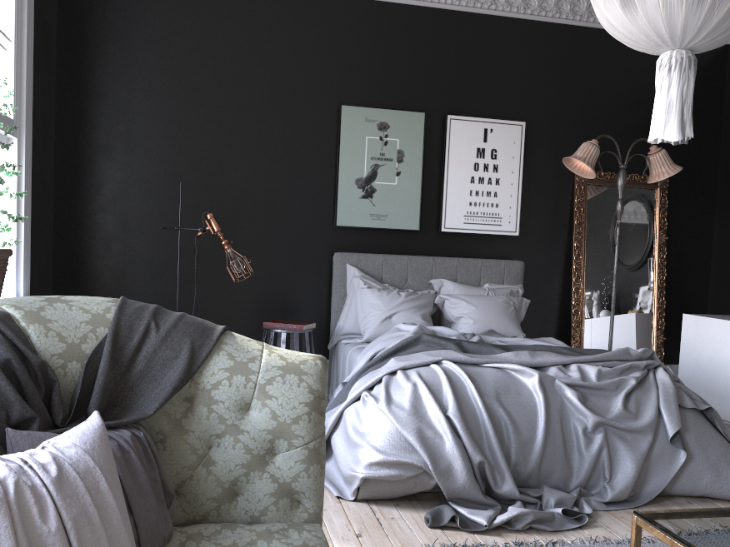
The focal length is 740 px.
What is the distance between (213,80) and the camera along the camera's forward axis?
6.35 m

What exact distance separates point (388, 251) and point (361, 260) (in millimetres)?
336

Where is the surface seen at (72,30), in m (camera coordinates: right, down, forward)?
(-2.37, -1.97, 6.11)

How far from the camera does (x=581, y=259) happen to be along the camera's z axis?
6.97 meters

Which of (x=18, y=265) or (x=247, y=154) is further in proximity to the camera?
(x=247, y=154)

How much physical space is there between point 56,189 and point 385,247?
281cm

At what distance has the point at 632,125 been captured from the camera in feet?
23.4

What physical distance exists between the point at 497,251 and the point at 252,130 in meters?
2.48

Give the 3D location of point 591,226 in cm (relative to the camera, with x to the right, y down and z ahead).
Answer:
(216, -44, 703)

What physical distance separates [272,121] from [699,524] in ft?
16.7

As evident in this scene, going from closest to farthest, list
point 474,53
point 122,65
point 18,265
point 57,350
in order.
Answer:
1. point 57,350
2. point 18,265
3. point 122,65
4. point 474,53

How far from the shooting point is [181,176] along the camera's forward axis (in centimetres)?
632

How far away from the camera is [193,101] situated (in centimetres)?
632

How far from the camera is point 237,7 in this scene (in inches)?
250

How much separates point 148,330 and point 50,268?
4120 millimetres

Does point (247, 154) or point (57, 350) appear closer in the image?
point (57, 350)

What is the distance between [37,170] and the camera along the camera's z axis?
219 inches

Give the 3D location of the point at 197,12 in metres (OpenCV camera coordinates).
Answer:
(-1.40, -2.18, 6.30)

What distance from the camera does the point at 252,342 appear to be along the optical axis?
2.61 metres

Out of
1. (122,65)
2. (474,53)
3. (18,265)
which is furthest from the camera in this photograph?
(474,53)

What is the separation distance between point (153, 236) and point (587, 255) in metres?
3.97

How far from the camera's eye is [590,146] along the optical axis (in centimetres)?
626
